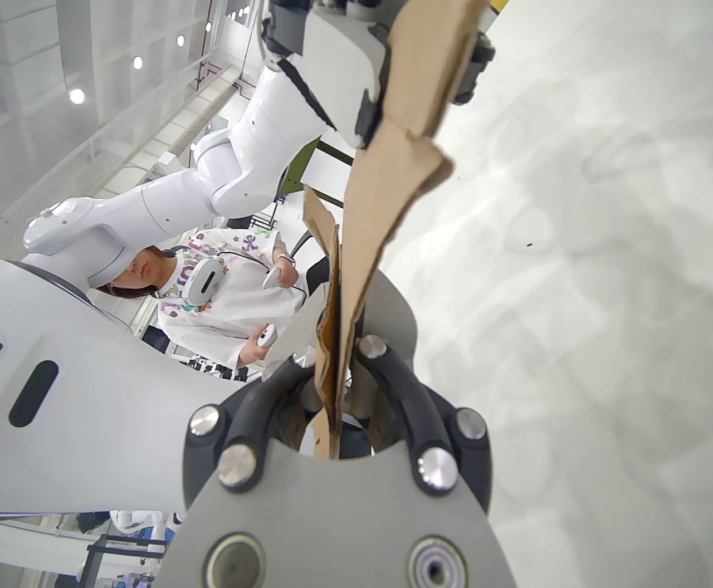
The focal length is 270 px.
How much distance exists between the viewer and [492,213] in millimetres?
290

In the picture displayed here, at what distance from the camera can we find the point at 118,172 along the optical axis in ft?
13.752

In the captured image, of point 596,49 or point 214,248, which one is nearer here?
point 596,49

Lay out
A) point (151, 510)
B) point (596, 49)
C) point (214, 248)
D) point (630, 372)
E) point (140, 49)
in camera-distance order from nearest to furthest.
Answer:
point (630, 372), point (596, 49), point (151, 510), point (214, 248), point (140, 49)

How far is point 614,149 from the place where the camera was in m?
0.191

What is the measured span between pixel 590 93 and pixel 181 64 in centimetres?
691.4

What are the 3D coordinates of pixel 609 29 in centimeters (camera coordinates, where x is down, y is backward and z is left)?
(-22.2, -20.9, -23.7)

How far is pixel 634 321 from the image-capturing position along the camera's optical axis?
0.505 feet

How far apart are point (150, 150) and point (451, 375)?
19.943 ft

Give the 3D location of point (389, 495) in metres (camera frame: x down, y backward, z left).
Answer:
(0.046, -0.052, -0.008)

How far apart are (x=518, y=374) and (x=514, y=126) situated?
26.7 centimetres

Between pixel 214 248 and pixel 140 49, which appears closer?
pixel 214 248

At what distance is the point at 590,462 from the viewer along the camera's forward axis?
151mm

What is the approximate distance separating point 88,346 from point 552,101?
23.04 inches

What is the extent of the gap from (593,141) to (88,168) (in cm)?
578.9

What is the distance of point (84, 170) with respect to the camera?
379.2 cm

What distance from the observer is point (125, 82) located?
12.912 feet

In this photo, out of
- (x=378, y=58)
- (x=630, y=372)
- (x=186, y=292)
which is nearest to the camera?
(x=378, y=58)

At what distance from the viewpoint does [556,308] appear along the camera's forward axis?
0.664 feet

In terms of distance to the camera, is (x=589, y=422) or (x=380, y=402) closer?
(x=380, y=402)

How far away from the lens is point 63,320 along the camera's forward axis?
11.44 inches

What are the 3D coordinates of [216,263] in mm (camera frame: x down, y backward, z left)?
(-34, -810, 412)

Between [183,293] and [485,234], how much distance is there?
0.808m
